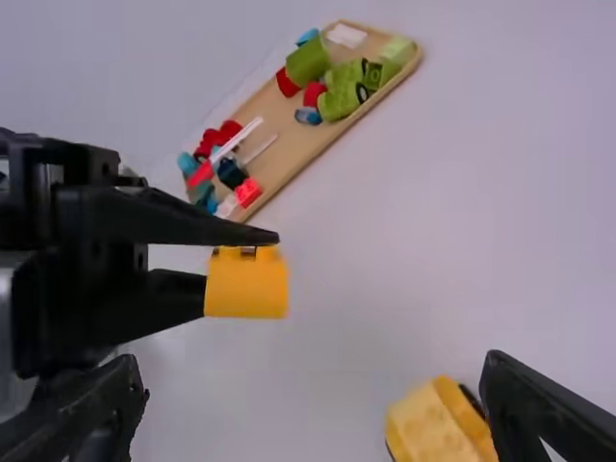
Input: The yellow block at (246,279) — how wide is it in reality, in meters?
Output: about 0.030 m
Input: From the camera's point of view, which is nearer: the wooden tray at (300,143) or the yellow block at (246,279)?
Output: the yellow block
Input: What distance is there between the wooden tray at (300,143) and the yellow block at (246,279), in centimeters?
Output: about 39.1 cm
